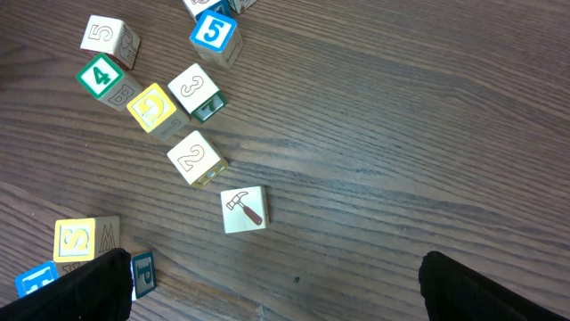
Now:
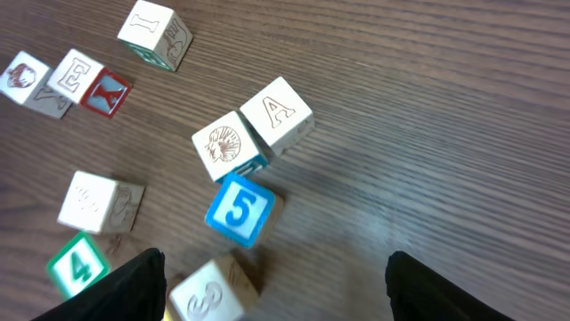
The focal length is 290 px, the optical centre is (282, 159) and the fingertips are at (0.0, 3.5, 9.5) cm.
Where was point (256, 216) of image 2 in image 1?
[224, 35]
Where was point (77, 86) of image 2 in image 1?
out of view
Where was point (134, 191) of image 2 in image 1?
[134, 38]
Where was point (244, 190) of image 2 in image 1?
[215, 19]
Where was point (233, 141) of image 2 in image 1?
out of view
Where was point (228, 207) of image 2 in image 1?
[205, 30]
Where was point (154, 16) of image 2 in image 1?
out of view
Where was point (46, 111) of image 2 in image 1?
out of view
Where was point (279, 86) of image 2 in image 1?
out of view
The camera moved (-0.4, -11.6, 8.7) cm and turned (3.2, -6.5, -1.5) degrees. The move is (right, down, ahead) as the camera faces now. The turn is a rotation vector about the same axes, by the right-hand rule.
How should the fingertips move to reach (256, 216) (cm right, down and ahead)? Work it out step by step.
Same point in image 1: (224, 35)
Lens distortion: small
Corrected for the turn = (224, 35) rotated by (-3.2, 6.5, 1.5) degrees = (261, 54)
Parallax in y = 54 - 216 = -162 px
Pixels from centre = 54 - 159 = -105 px
Depth = (focal length * move down - pixels from centre * move ahead) / parallax = (290 * (-11.6) - (-105) * 8.7) / (-162) = (-3364 - (-913.5)) / (-162) = -2450.5 / (-162) = 15.1 cm
Right of the camera = (x - centre x) * depth / focal length = (256 - 282) * 15.1 / 290 = -1.4 cm
Down from the camera = (y - centre y) * depth / focal length = (216 - 159) * 15.1 / 290 = 3.0 cm
From the fingertips = (right, down, depth) - fingertips = (-1.4, 3.0, 15.1) - (0.0, 3.5, 9.5) = (-1.4, -0.5, 5.6) cm
If I closed now, would that point be between the fingertips? no
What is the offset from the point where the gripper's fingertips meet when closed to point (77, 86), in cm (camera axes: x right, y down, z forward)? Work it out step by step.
Same point in image 1: out of view, so can't triangulate
Depth ≈ 18.4 cm
Right of the camera = (x - centre x) * depth / focal length = (77 - 282) * 18.4 / 290 = -13.0 cm
Down from the camera = (y - centre y) * depth / focal length = (86 - 159) * 18.4 / 290 = -4.6 cm
From the fingertips = (right, down, depth) - fingertips = (-13.0, -4.6, 18.4) - (0.0, 3.5, 9.5) = (-13.0, -8.1, 8.9) cm
If I closed now, would that point be between the fingertips? no
